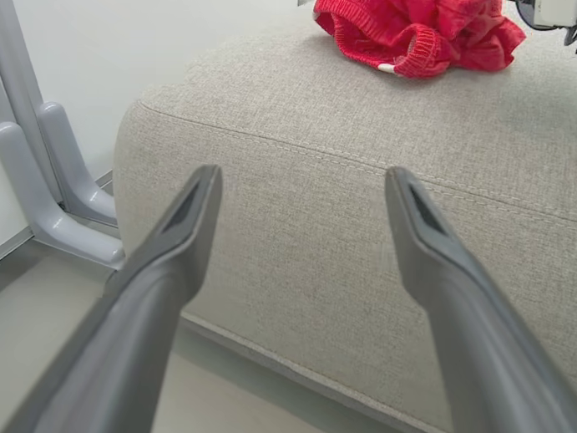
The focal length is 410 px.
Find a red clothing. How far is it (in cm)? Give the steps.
Position in the image: (407, 25)
Endpoints: (314, 8), (500, 3)
Apparent size = √((500 − 314)² + (8 − 3)²) = 186 px
Physical size ≈ 15.6 cm
Depth = focal length × physical size ÷ apparent size = 410 × 15.6 ÷ 186 = 34.4 cm
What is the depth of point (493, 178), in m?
0.26
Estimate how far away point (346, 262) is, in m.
0.29
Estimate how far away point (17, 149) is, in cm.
54.0
